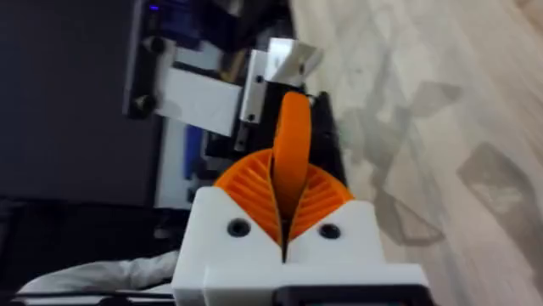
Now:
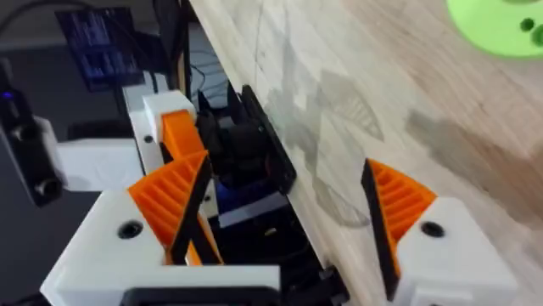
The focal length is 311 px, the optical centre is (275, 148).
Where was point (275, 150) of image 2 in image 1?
[333, 160]
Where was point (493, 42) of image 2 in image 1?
out of view
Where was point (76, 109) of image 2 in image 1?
hidden
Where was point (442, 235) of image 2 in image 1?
on the gripper
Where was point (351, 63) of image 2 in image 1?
[461, 110]
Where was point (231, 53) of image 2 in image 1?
[319, 57]
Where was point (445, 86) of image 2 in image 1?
out of view
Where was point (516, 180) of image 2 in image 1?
out of view
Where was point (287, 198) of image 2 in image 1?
hidden
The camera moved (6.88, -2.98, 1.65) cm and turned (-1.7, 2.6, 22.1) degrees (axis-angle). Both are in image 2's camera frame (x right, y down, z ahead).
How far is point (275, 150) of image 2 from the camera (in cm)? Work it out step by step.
In image 1: (333, 160)
Lens distortion: small
Corrected for the turn = (333, 160) rotated by (1.7, -2.6, -22.1) degrees = (317, 131)
Disparity in x = 317 − 275 = 42 px
Pixels from centre = 317 − 275 = 42 px
Depth = (focal length × move right − pixels from centre × move ahead) ÷ disparity = (311 × 6.88 − 42 × 1.65) ÷ 42 = (2139.68 − 69.3) ÷ 42 = 2070.38 ÷ 42 = 49.3 cm
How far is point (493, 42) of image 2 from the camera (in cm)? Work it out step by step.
In image 1: out of view, so can't triangulate
Estimated depth ≈ 16.3 cm
